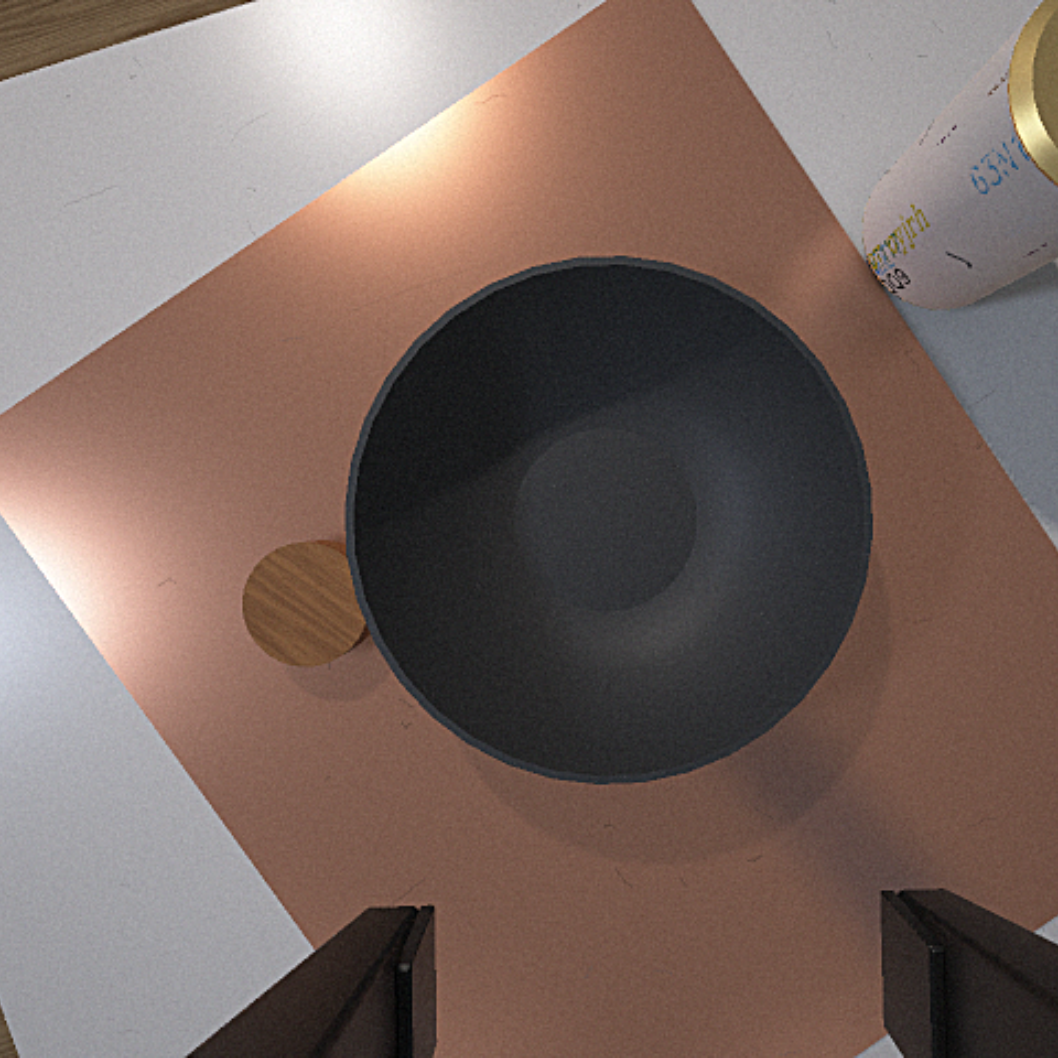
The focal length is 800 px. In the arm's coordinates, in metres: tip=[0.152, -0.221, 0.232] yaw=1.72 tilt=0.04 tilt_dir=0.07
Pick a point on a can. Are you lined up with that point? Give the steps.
Can: pixel (1056, 146)
Where the gripper would land: (604, 656)
Error right in the image ≈ 0.121 m
Error up in the image ≈ 0.157 m
Image right, in the arm's axes = (cos(yaw), sin(yaw)) = (cos(1.72), sin(1.72)) = (-0.149, 0.989)
Image up, in the arm's axes = (-sin(yaw), cos(yaw)) = (-0.989, -0.149)
Move = error right × image right + error up × image up = 0.121 × (-0.149, 0.989) + 0.157 × (-0.989, -0.149) = (-0.173, 0.096) m
Goal = tip + move = (0.152, -0.221) + (-0.173, 0.096) = (-0.021, -0.125) m
Length of the move = √((-0.173)² + 0.096²) = 0.198 m
Lined up (within 0.02 m)? 0.198 ≥ 0.02, so no
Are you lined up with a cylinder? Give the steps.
Cylinder: pixel (305, 605)
Where the gripper would land: (604, 656)
Error right in the image ≈ -0.118 m
Error up in the image ≈ 0.025 m
Image right, in the arm's axes = (cos(yaw), sin(yaw)) = (cos(1.72), sin(1.72)) = (-0.149, 0.989)
Image up, in the arm's axes = (-sin(yaw), cos(yaw)) = (-0.989, -0.149)
Move = error right × image right + error up × image up = -0.118 × (-0.149, 0.989) + 0.025 × (-0.989, -0.149) = (-0.007, -0.120) m
Goal = tip + move = (0.152, -0.221) + (-0.007, -0.120) = (0.145, -0.341) m
Length of the move = √((-0.007)² + (-0.120)²) = 0.120 m
Lined up (within 0.02 m)? 0.120 ≥ 0.02, so no
